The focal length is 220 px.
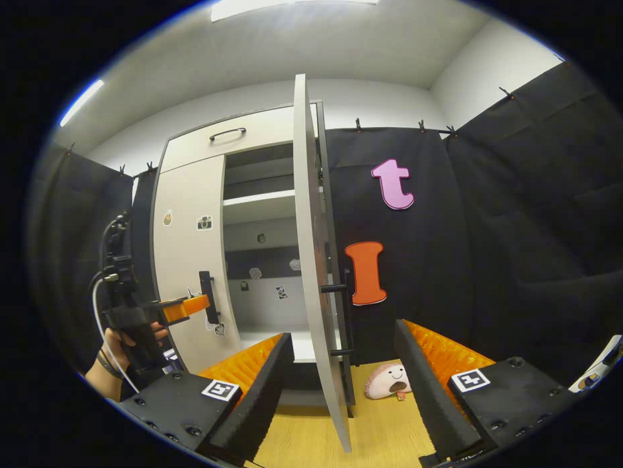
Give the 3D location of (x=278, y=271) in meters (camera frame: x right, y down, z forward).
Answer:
(-0.124, 0.158, 0.782)

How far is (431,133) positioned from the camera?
989mm

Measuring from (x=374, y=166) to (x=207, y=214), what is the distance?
0.832 m

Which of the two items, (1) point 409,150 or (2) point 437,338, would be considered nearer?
(2) point 437,338

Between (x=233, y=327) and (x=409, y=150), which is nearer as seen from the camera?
(x=233, y=327)

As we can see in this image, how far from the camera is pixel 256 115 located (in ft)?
1.838

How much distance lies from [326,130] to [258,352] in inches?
48.15

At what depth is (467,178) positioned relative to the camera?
84.9 cm

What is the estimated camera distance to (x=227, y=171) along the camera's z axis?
2.222 ft

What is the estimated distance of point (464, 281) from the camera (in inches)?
32.28

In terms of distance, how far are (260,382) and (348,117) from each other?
213.4cm

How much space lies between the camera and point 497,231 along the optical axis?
0.690 m

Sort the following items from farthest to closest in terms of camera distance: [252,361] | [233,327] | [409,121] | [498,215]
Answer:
[409,121]
[498,215]
[233,327]
[252,361]

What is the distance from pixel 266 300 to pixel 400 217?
2.394ft

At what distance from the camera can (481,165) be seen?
756 mm

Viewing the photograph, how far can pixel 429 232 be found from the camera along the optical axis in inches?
35.64

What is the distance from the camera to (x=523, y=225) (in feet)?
1.821

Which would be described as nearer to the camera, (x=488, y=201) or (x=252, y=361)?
(x=252, y=361)

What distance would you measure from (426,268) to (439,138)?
854mm

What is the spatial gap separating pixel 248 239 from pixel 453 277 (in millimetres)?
947

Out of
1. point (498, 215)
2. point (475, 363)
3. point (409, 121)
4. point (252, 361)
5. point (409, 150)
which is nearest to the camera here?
point (475, 363)

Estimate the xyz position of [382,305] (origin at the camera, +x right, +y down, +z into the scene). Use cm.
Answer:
(32.5, 37.6, 90.3)

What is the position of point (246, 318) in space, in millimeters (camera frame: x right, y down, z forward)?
(-273, 382, 781)
